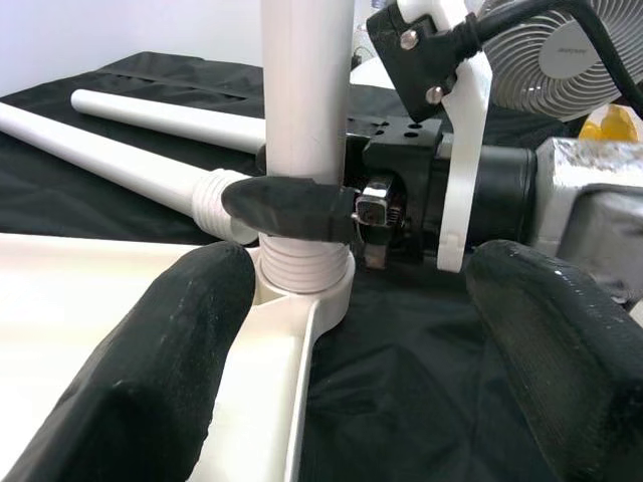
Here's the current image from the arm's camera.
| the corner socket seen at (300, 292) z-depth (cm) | 20 |
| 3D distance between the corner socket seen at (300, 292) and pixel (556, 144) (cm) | 13 |
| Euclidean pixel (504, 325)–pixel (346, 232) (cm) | 8 |
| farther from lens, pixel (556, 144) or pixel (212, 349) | pixel (556, 144) |
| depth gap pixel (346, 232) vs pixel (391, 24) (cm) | 3 |
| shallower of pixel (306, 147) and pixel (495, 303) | pixel (495, 303) |
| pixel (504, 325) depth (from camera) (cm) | 8 |
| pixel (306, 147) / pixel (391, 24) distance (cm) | 5 |
